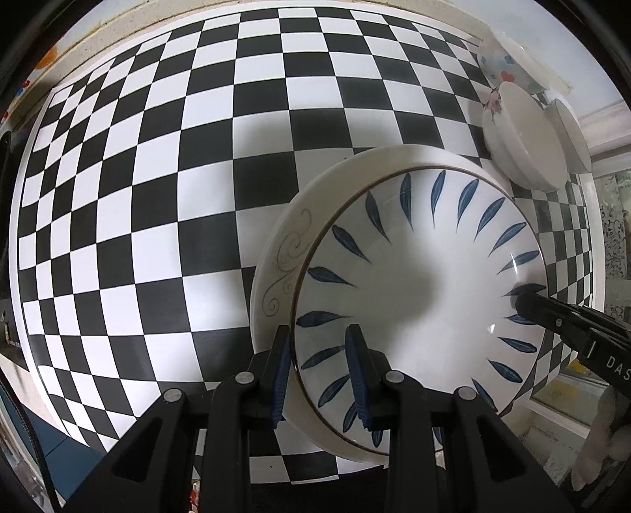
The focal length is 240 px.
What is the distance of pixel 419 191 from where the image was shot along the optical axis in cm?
11.7

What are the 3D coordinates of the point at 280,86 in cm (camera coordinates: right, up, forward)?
(-3.0, 14.2, 14.7)

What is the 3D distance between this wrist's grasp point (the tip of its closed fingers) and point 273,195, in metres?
0.087

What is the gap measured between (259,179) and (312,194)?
5.8 cm

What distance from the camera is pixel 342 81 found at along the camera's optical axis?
0.153 m

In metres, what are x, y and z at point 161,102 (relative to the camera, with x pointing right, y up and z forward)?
(-0.134, 0.142, 0.136)

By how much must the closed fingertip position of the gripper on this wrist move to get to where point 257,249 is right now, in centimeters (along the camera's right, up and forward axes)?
(-3.7, 4.7, 1.5)

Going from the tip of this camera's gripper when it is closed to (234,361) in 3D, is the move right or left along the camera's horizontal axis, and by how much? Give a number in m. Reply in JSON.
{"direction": "left", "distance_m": 0.055}

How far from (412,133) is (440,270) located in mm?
113

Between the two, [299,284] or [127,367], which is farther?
[127,367]

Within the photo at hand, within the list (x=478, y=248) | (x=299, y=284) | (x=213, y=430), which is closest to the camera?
(x=213, y=430)

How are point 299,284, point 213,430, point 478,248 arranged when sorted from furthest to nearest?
point 478,248
point 299,284
point 213,430

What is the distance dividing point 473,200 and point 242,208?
145 millimetres

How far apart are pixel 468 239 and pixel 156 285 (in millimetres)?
205

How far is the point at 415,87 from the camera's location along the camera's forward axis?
0.161 metres

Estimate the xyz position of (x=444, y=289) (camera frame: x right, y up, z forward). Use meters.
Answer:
(0.075, -0.012, 0.128)

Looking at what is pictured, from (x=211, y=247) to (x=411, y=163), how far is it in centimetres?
12.8

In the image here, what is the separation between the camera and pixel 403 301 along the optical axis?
12.6 cm

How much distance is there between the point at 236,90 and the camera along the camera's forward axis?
14.3cm

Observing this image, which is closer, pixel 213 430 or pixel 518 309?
pixel 213 430

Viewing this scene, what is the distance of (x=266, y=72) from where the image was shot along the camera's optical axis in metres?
0.146

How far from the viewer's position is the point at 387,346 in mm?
125

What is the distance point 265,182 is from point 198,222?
51mm

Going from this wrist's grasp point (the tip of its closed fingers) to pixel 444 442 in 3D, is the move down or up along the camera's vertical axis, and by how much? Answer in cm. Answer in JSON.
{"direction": "down", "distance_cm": 2.2}

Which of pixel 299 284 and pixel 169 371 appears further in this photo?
pixel 169 371

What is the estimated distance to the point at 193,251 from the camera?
141mm

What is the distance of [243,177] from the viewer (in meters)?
0.145
